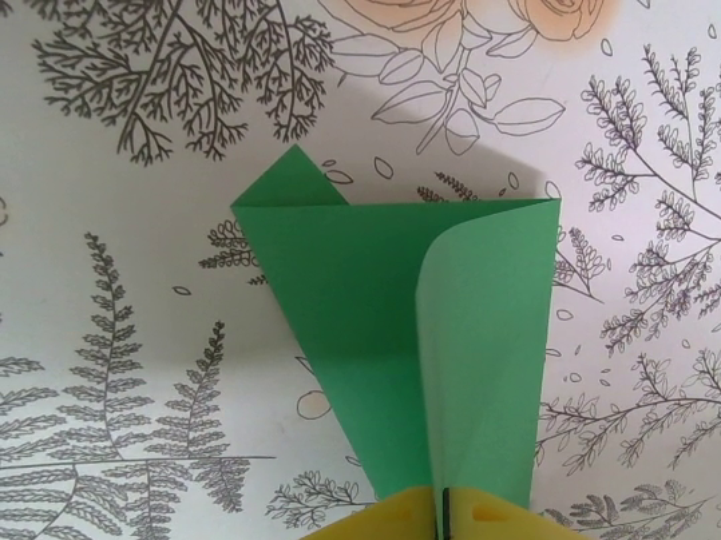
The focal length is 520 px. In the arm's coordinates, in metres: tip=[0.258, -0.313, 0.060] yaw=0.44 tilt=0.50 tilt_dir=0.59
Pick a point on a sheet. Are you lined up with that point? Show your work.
Sheet: at (349, 308)
Spot straight below the gripper: (358, 404)
Offset right in the picture ≈ -0.001 m
Offset up in the picture ≈ 0.026 m
Picture right, in the arm's axes = (cos(yaw), sin(yaw)) = (cos(0.44), sin(0.44)) = (0.905, 0.426)
Picture up, in the arm's axes = (-sin(yaw), cos(yaw)) = (-0.426, 0.905)
Move = offset right · picture right + offset up · picture up = -0.001 · (0.905, 0.426) + 0.026 · (-0.426, 0.905) = (-0.012, 0.023) m
Target = tip + move = (0.258, -0.313) + (-0.012, 0.023) = (0.246, -0.290) m
Distance to move = √((-0.012)² + 0.023²) = 0.026 m
Lined up (within 0.02 m)? 0.026 ≥ 0.02, so no
